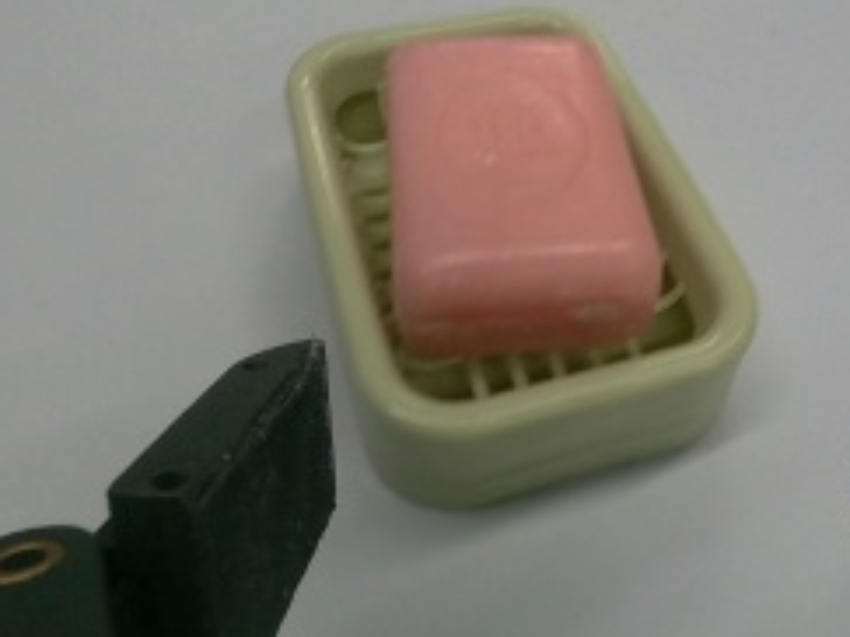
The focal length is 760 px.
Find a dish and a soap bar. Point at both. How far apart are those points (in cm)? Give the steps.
Dish: at (543, 439), depth ~ 14.9 cm
Soap bar: at (519, 187), depth ~ 15.2 cm
Gap in the image plane ~ 5.0 cm
Depth gap = 15.2 - 14.9 = 0.3 cm
Straight-line distance = sqrt(gap in the image plane**2 + depth gap**2) = sqrt(5.0**2 + 0.3**2) = 5.0 cm
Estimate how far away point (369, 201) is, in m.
0.19
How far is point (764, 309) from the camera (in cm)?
19.6
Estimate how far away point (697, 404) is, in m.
0.16
